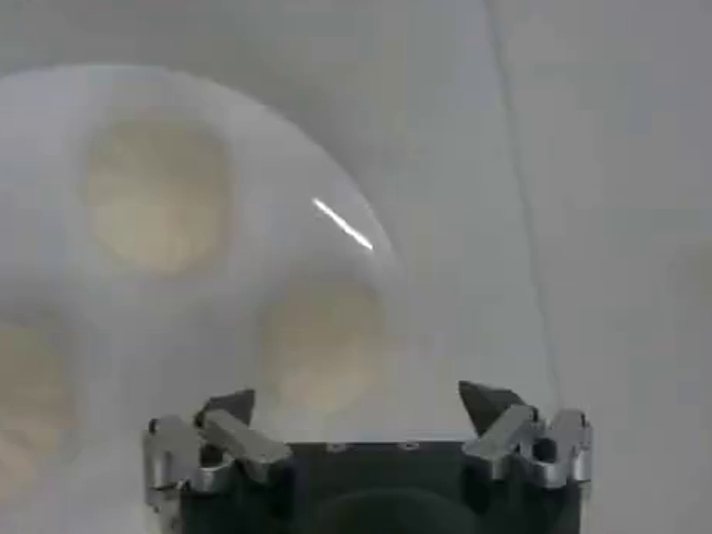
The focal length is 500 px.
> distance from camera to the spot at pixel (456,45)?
0.431 metres
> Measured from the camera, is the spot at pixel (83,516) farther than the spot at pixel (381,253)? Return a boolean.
False
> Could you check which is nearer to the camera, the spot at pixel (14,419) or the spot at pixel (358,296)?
The spot at pixel (14,419)
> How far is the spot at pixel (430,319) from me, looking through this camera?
0.371 metres
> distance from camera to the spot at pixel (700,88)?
0.336 metres
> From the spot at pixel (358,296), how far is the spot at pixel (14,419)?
0.199 metres
